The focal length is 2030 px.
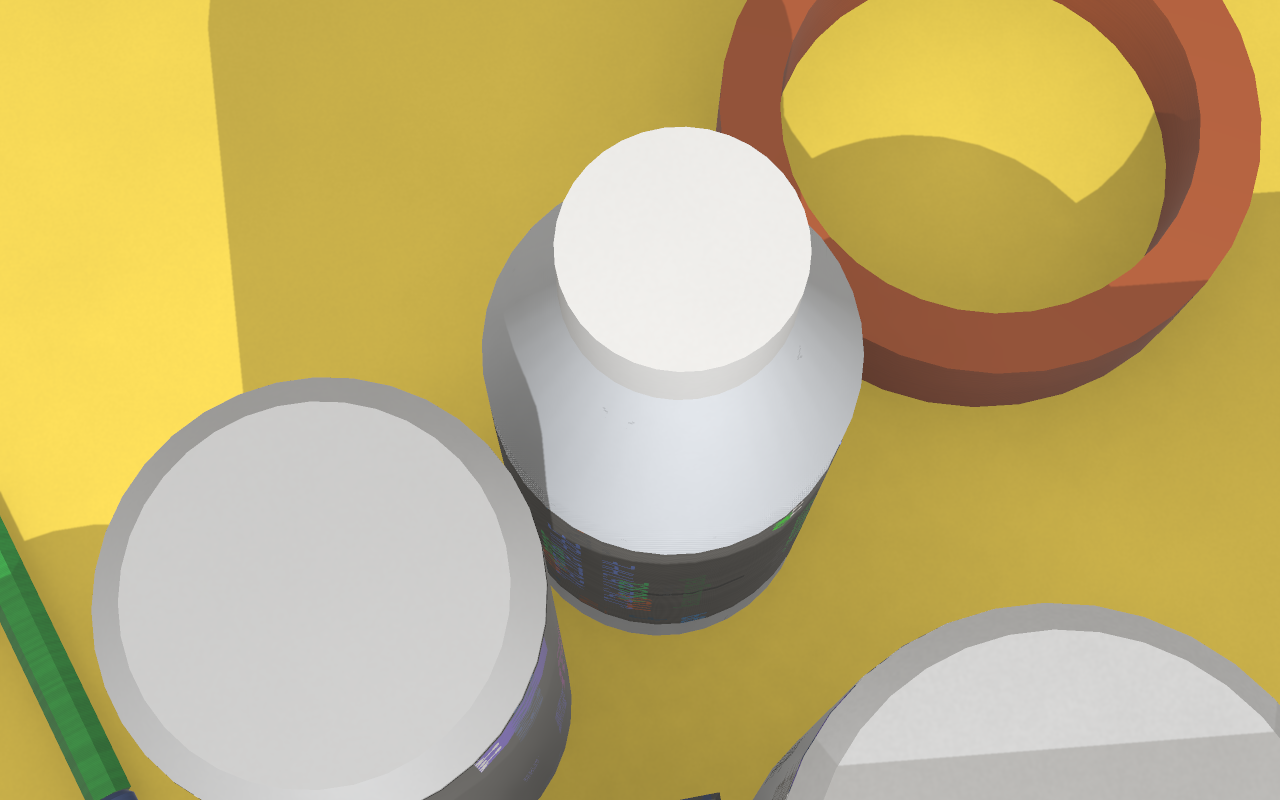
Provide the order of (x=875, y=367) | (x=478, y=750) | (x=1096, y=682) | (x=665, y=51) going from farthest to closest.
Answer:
(x=665, y=51) > (x=875, y=367) > (x=1096, y=682) > (x=478, y=750)

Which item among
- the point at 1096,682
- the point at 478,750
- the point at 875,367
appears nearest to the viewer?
the point at 478,750

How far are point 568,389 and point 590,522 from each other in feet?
0.085

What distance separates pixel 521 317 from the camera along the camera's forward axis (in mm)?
265

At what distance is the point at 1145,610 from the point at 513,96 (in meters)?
0.153

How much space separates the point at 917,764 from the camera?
0.827 ft

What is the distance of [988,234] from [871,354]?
4.2 centimetres

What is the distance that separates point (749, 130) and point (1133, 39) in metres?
0.081

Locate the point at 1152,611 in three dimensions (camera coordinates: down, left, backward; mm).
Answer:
(38, -93, -368)

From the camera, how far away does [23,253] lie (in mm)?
383

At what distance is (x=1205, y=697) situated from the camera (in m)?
0.254

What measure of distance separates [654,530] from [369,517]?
49 millimetres

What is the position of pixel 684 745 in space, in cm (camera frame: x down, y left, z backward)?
(6.2, -0.8, -36.1)

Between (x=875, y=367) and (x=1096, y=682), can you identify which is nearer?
(x=1096, y=682)

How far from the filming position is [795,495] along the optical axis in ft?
0.897

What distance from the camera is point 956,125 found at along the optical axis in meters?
0.391

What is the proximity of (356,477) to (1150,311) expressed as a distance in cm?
17.4

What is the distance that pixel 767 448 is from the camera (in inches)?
10.30

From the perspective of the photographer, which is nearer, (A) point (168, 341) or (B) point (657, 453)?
(B) point (657, 453)

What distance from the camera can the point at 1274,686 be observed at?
36.5cm

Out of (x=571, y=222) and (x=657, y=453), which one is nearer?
(x=571, y=222)

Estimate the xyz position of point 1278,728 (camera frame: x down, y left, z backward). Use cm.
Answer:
(4.1, -8.0, -25.5)

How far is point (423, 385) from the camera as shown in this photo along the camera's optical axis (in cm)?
37.7
